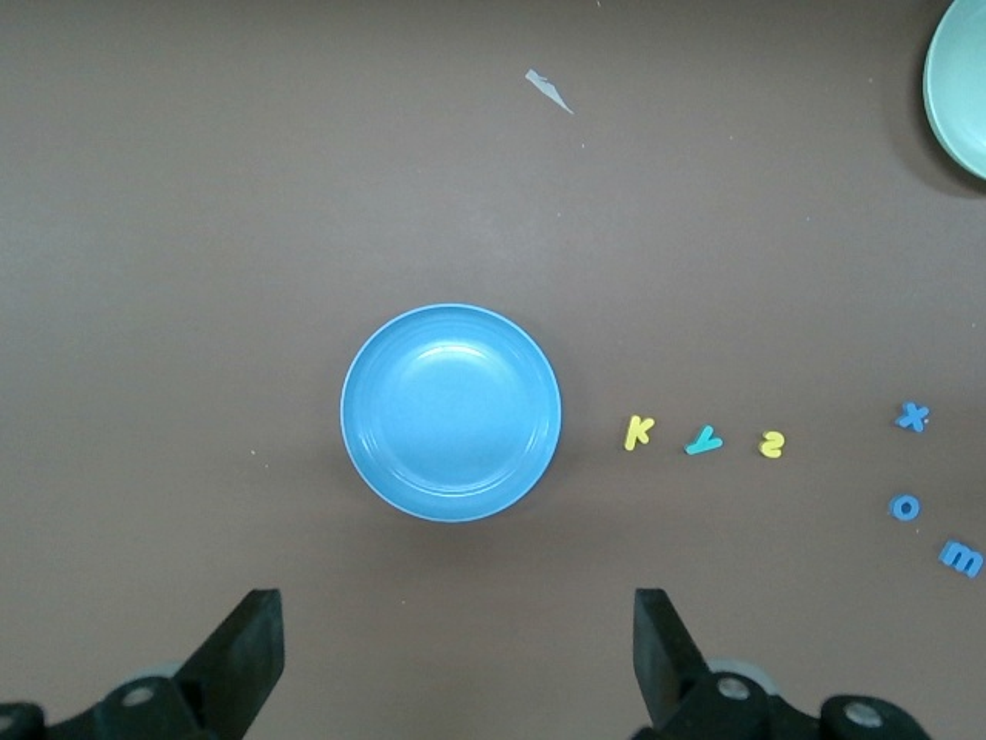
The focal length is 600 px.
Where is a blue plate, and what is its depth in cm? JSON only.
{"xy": [450, 409], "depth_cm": 55.3}
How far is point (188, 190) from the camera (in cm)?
53.7
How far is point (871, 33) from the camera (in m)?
0.533
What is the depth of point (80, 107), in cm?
52.9
